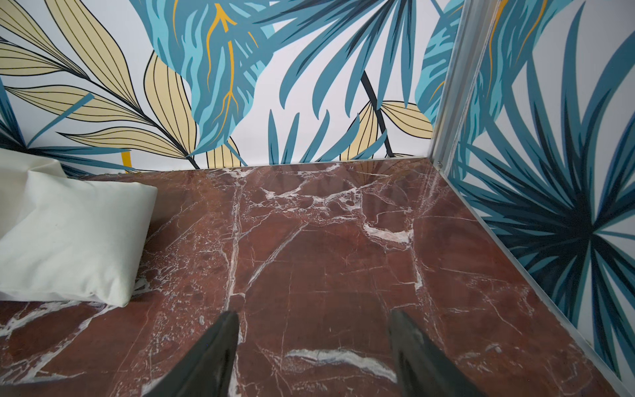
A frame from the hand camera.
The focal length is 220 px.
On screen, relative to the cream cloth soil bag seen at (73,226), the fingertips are lower.
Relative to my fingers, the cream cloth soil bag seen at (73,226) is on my left.
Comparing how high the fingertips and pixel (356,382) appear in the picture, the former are higher.
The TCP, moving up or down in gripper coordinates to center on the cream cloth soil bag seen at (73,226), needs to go 4.0 cm down.
